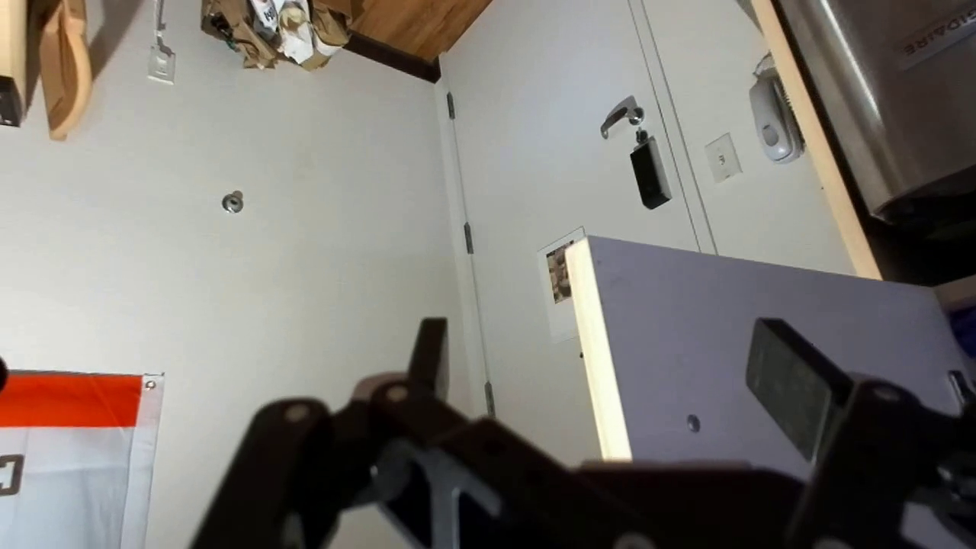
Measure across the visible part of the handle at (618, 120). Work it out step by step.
True size ≈ 14.1 cm
Edges: (601, 134), (638, 106)
Size in pixels = √((638 - 601)² + (134 - 106)²) = 46 px
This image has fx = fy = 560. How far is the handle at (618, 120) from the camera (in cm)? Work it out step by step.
Distance = focal length × true size / size in pixels = 560 × 14.1 / 46 = 171.7 cm
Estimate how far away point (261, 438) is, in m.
0.100
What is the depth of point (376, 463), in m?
0.115
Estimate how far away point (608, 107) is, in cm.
178.9
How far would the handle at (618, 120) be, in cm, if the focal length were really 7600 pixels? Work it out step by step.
Distance = focal length × true size / size in pixels = 7600 × 14.1 / 46 = 2329.6 cm
